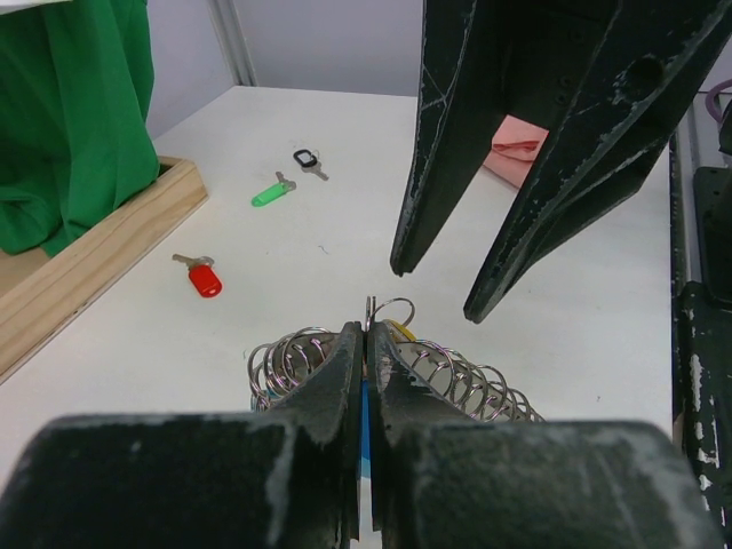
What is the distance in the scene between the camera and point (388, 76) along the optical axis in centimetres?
75.1

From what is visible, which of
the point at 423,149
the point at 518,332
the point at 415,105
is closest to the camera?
the point at 423,149

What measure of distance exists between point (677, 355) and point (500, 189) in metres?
0.24

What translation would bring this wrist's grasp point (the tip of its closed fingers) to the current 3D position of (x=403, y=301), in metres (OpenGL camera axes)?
(0.028, -0.005, -0.237)

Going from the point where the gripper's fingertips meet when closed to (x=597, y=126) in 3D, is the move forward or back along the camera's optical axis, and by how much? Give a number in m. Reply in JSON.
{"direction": "back", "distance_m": 0.043}

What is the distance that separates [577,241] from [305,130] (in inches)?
16.17

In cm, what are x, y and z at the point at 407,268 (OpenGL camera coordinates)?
(1.2, 0.2, -15.2)

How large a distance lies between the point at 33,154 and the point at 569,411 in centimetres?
60.1

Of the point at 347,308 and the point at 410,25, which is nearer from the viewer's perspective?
the point at 347,308

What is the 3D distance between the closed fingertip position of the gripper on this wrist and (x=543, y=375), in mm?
217

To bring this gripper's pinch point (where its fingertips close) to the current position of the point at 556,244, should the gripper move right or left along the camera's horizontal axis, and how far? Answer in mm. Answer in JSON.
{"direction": "right", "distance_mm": 64}

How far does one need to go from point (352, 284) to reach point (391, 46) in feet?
1.60

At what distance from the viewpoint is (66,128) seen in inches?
17.48

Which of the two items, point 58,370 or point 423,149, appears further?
point 58,370

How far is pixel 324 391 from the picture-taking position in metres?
0.09

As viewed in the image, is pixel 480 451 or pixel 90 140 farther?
pixel 90 140

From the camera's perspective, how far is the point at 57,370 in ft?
1.22

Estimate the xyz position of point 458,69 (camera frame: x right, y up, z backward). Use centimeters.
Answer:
(2.3, 5.6, -12.2)

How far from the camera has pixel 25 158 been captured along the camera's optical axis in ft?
1.65

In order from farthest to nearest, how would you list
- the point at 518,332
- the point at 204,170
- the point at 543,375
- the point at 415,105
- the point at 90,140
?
the point at 415,105 > the point at 204,170 > the point at 90,140 > the point at 518,332 > the point at 543,375

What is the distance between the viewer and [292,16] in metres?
0.75

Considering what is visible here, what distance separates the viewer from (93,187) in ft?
1.47

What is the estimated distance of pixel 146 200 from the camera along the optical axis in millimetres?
462

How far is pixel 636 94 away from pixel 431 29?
0.06 meters

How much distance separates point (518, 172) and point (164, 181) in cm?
38.1

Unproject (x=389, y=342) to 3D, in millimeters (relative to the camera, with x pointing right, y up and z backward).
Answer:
(5, -19, -123)

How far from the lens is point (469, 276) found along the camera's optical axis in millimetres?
399
